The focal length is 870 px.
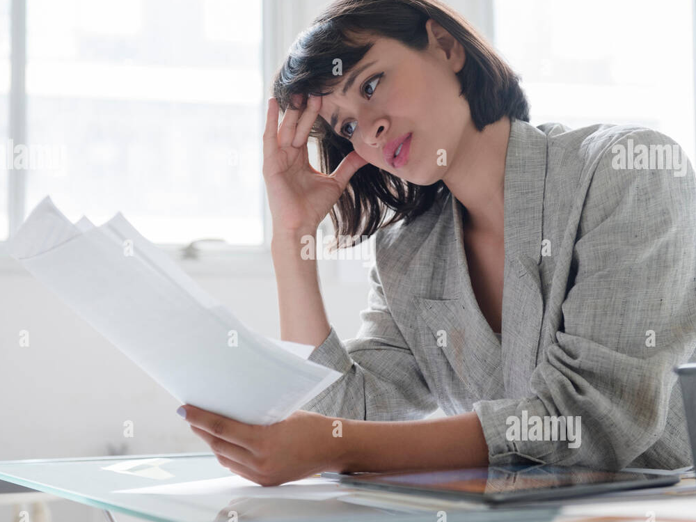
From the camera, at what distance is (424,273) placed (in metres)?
1.21

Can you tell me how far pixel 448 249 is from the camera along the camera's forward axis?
122cm

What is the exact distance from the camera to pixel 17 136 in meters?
2.44

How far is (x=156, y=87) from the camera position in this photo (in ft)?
8.47

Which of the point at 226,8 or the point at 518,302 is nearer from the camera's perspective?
the point at 518,302

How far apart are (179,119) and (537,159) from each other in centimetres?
171

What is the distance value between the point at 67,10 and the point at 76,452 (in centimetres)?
126

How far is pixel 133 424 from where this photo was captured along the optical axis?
238 cm

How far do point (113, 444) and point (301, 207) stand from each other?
1.32 m

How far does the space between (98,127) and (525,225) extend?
1783mm

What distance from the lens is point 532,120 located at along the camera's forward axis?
292cm

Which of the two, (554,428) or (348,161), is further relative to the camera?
(348,161)

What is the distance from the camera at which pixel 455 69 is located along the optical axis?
1.25 m

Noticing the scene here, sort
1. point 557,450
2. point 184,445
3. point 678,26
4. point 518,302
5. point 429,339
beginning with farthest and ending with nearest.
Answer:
point 678,26
point 184,445
point 429,339
point 518,302
point 557,450

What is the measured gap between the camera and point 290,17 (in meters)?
2.67

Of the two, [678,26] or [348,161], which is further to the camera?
[678,26]

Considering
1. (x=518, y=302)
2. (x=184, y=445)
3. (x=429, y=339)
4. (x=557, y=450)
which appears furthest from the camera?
(x=184, y=445)

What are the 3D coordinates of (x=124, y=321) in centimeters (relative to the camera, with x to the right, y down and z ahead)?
(-17, 4, 65)

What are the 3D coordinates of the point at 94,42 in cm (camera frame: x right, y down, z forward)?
(-74, -63, 254)

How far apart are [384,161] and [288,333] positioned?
0.27 m

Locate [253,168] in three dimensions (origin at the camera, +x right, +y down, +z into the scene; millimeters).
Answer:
(-287, -282, 2654)

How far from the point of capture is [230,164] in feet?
8.63
